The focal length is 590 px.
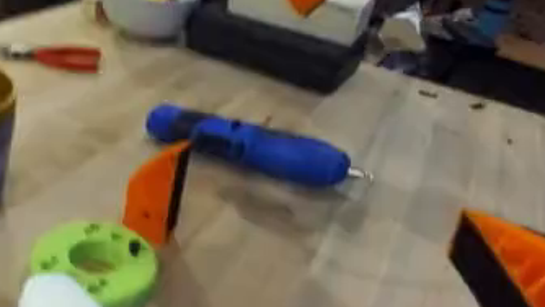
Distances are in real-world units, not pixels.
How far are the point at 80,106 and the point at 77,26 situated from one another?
275mm

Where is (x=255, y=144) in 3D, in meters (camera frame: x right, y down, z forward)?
(-0.017, -0.008, 0.580)

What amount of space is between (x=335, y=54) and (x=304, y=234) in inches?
14.24

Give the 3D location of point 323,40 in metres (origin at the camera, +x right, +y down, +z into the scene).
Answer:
(0.067, -0.154, 0.851)

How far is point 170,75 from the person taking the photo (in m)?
0.780

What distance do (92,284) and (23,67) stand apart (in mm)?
428

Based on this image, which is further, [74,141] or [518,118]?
[518,118]

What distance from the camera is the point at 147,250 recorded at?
417mm

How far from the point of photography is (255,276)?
17.97 inches

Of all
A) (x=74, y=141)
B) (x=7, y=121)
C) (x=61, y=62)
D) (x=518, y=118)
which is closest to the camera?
(x=7, y=121)

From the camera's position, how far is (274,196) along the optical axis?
1.866ft

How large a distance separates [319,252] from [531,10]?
1.699 metres

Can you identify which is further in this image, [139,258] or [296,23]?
[296,23]

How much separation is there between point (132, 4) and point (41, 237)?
504mm

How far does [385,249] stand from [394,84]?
1.493ft

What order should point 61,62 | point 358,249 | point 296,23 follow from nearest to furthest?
point 358,249
point 61,62
point 296,23

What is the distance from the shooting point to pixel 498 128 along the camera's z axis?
87.1cm

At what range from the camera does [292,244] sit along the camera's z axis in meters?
0.507

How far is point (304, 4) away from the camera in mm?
415

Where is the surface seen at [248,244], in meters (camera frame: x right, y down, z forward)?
(-0.020, 0.075, 0.491)

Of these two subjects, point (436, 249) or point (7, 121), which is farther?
point (436, 249)

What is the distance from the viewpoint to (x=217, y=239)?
1.599 ft

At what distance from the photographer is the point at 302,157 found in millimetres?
576
